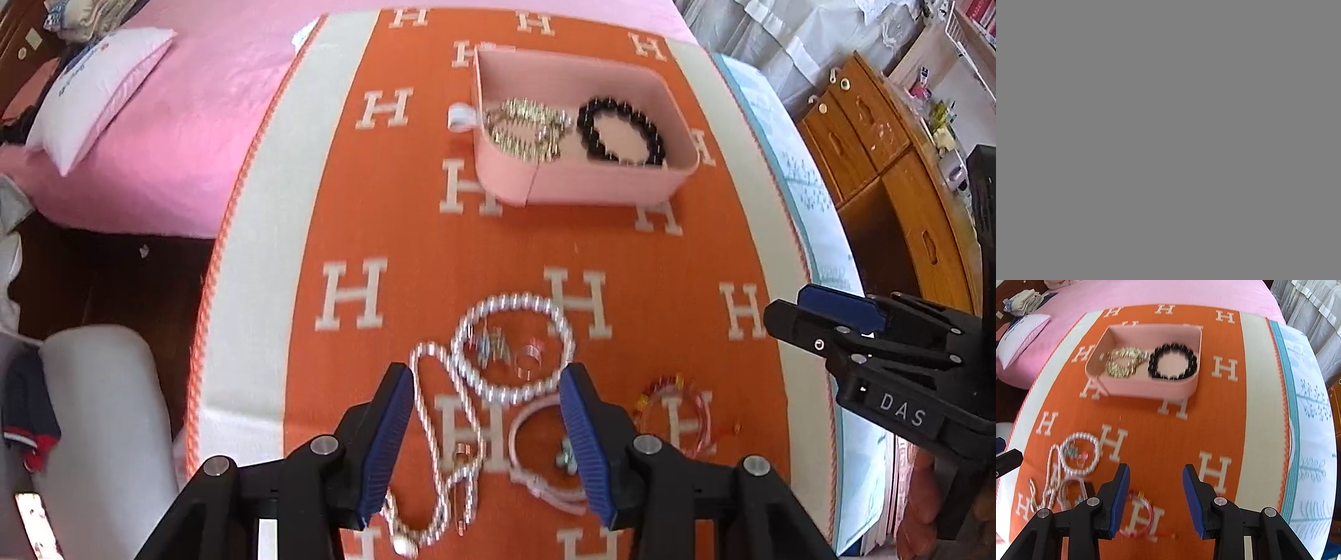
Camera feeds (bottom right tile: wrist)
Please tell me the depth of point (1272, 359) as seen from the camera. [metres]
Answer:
0.278 m from the camera.
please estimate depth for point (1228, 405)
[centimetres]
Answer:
I'd say 24.7 cm.
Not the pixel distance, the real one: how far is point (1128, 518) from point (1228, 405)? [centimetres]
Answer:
Around 21.4 cm, point to point.
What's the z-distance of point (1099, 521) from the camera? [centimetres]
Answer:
Depth: 6.4 cm.
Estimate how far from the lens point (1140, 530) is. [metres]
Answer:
0.185 m from the camera.
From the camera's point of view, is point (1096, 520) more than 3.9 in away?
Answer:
No
